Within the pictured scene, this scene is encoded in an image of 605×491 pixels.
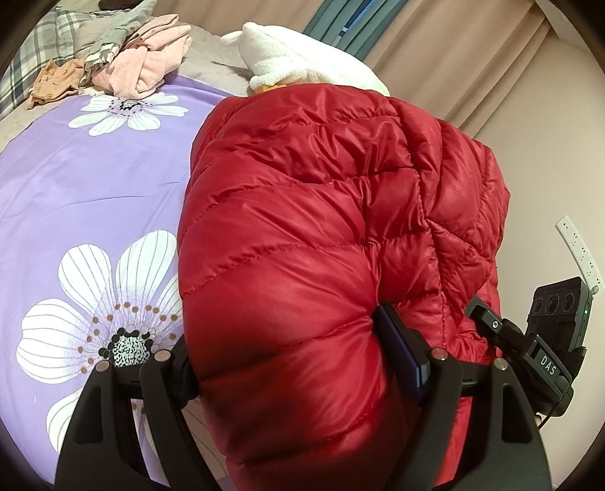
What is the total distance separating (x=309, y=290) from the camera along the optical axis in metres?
0.079

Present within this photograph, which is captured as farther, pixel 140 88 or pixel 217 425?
pixel 140 88

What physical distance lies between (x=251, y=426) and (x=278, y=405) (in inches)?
0.65

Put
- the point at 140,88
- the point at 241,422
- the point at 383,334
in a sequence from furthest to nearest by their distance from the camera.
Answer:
the point at 140,88 → the point at 383,334 → the point at 241,422

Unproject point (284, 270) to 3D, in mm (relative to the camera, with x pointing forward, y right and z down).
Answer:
(79, -6, 9)

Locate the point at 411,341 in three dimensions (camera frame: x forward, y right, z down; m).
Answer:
(0.079, 0.043, 0.038)

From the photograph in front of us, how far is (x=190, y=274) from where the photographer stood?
8.4cm

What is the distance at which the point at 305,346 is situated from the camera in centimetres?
7.1

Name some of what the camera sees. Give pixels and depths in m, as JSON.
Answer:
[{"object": "red jacket", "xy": [309, 235], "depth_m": 0.087}]

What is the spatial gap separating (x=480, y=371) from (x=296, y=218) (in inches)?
3.84

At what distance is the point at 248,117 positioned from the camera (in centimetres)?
10.6

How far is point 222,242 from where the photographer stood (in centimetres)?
8.2

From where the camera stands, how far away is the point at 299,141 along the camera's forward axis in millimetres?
99

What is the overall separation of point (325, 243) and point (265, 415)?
2.73 inches

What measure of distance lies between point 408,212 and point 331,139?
0.051 meters

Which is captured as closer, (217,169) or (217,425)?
(217,425)

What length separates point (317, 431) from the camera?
0.189ft

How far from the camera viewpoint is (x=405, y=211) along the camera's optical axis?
0.327ft
